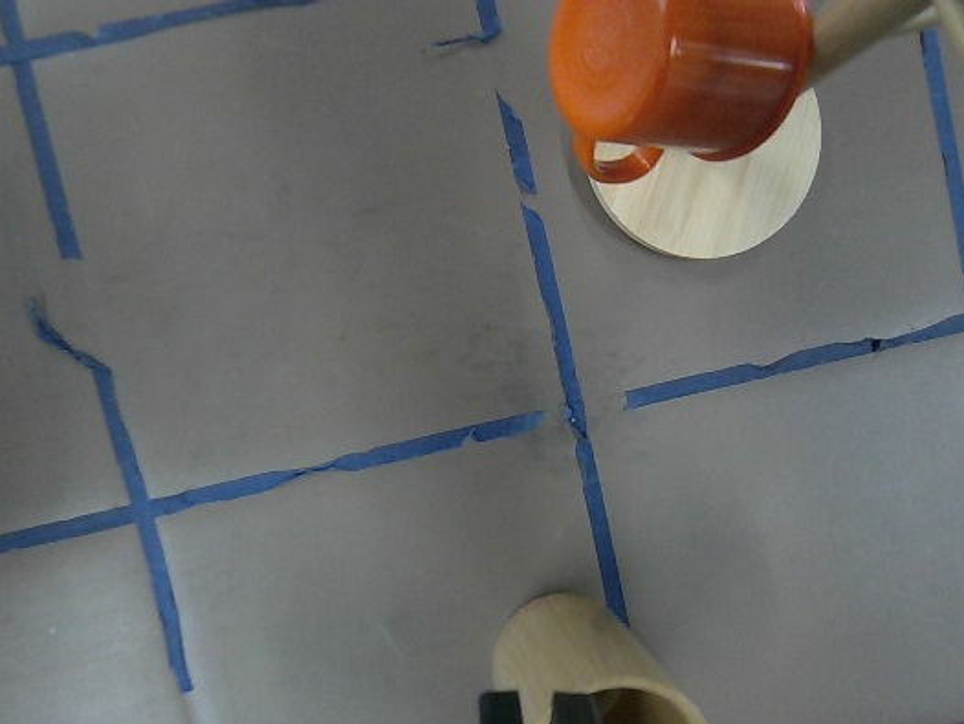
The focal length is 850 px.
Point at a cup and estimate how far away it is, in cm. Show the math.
Pixel: (702, 77)
Opposite edges: (554, 91), (799, 91)
Apparent size = 799 - 554 = 245 px
Real size ≈ 9.0 cm
Depth = focal length · real size / apparent size = 850 · 9.0 / 245 = 31.2 cm
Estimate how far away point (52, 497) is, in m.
0.441
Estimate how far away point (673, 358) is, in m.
0.463
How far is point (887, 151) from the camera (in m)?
0.465
